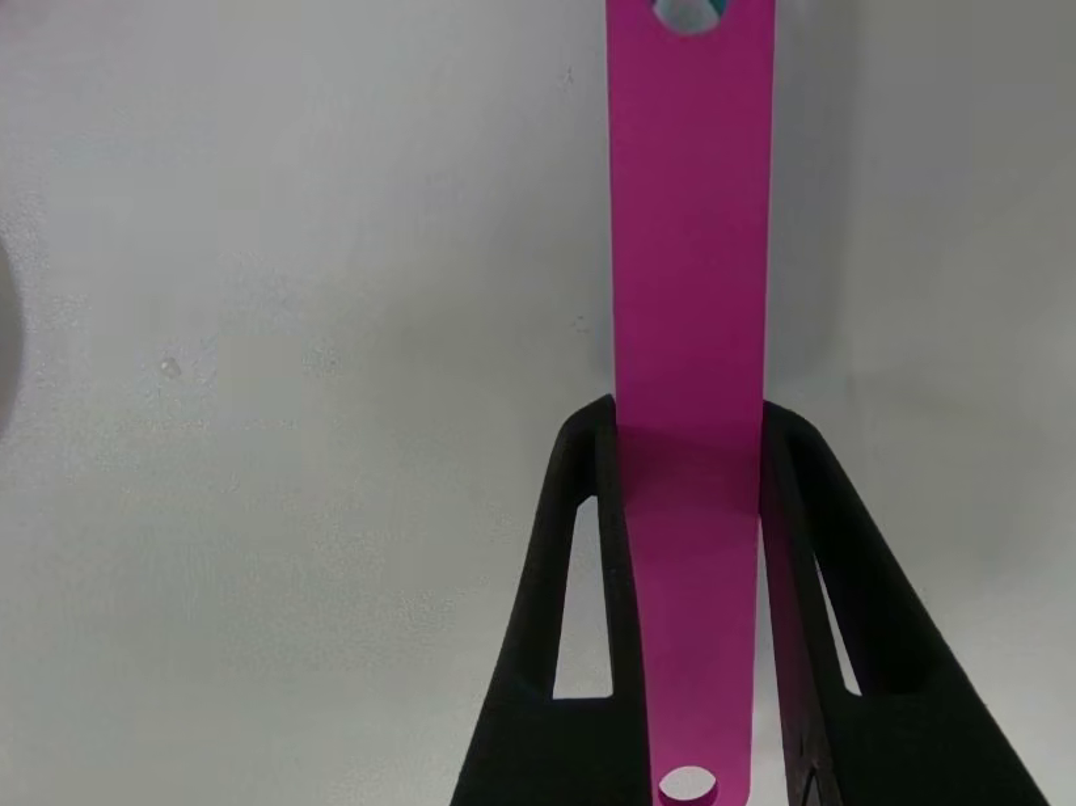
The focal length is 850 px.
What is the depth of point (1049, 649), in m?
0.146
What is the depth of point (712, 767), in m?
0.131
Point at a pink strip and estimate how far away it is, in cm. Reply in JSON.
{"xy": [686, 80], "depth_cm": 9.5}
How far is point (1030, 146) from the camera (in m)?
0.121
